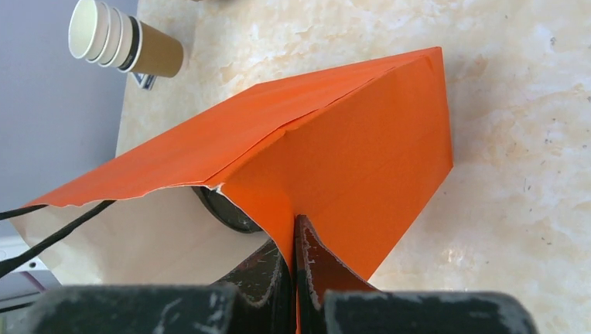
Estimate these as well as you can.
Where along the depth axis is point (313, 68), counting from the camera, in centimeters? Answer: About 42.1 centimeters.
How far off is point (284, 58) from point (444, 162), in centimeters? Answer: About 26.2 centimeters.
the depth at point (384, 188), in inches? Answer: About 7.6 inches.
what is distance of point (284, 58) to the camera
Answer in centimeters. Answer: About 45.1 centimeters.
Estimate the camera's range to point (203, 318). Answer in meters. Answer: About 0.032 meters.
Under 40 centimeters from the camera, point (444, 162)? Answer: Yes.
